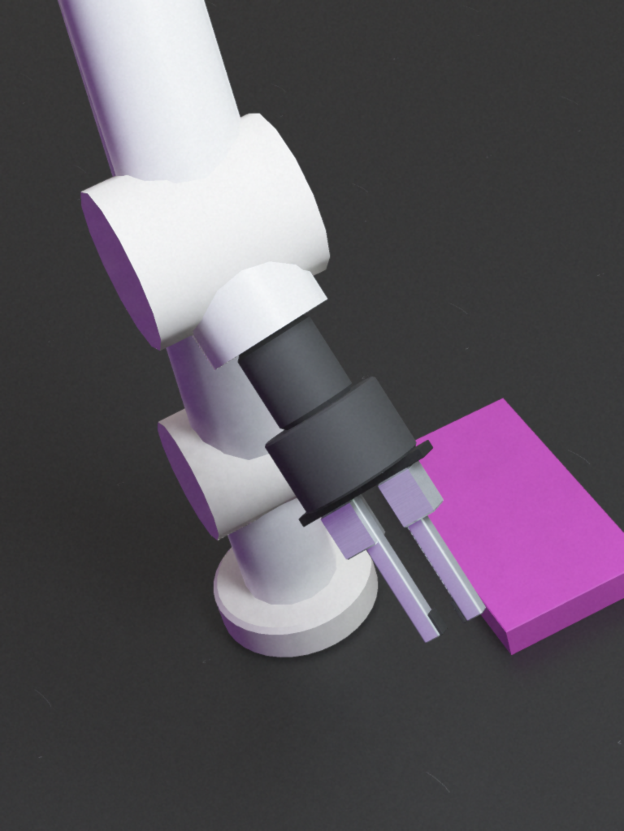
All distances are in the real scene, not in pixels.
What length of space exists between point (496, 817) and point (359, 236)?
72.7 centimetres

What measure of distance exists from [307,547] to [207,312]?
44.7 cm

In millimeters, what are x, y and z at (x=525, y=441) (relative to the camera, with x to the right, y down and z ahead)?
(178, 21, 1579)

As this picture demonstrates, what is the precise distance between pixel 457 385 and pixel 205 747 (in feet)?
1.41

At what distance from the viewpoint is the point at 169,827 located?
1398 millimetres

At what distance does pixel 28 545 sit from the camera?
1.66m

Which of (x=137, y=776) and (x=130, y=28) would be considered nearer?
(x=130, y=28)

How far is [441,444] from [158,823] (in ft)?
1.34

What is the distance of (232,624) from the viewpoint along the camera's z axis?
4.912ft

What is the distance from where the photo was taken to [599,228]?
1816 mm

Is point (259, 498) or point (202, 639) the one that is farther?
point (202, 639)

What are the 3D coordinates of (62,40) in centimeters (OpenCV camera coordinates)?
(-30.8, -46.3, 233.2)

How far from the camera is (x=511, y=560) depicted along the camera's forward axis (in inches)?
58.34

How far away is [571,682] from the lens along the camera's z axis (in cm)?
141.5

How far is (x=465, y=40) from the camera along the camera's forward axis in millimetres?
2123

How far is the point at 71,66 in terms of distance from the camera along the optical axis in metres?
2.28

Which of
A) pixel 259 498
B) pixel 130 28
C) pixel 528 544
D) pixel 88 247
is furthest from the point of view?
pixel 88 247
